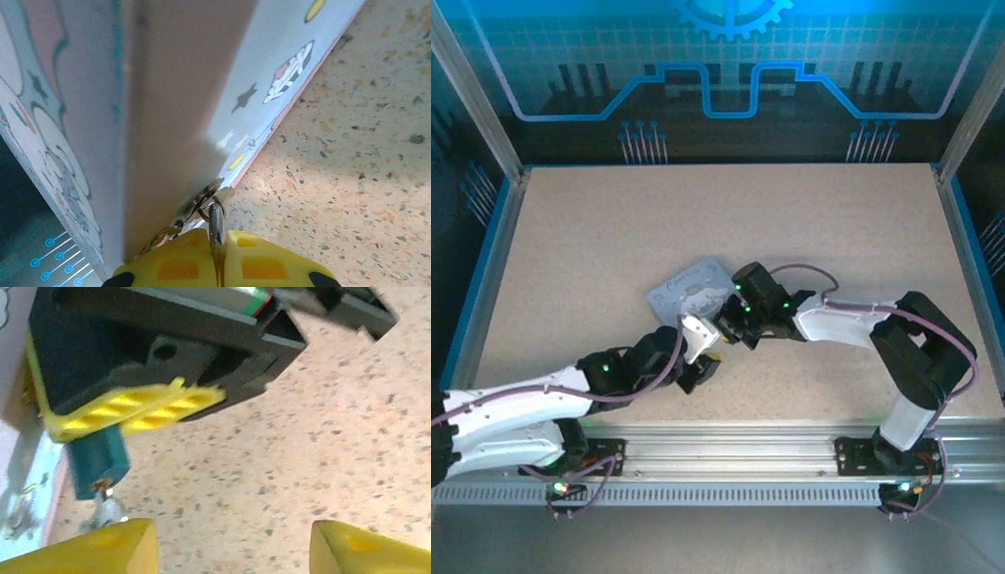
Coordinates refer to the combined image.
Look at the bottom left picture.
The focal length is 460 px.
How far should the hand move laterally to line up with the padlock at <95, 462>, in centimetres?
4.5cm left
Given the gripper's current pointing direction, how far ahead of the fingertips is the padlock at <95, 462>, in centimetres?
4.9cm
